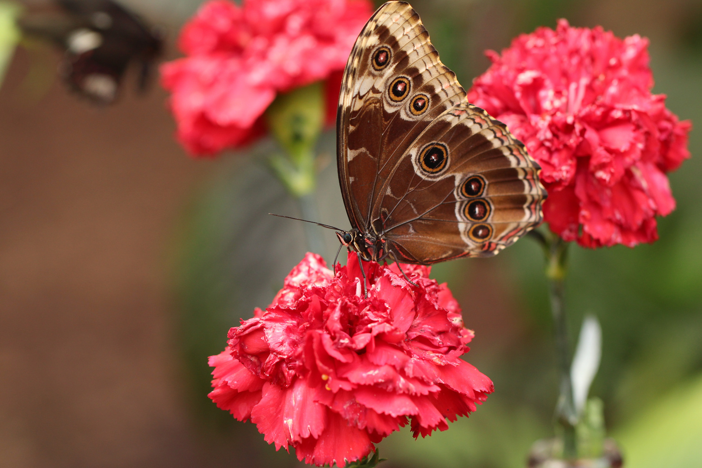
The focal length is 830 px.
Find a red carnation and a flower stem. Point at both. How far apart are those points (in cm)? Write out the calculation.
Red carnation: pixel (588, 129), depth ≈ 22.7 cm
Flower stem: pixel (561, 338), depth ≈ 24.8 cm
Gap in the image plane ≈ 6.0 cm
Depth gap = 24.8 − 22.7 = 2.1 cm
Straight-line distance = √(gap in the image plane² + depth gap²) = √(6.0² + 2.1²) = 6.4 cm
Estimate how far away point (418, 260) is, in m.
0.242
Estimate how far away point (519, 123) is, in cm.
23.7
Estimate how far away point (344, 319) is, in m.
0.206
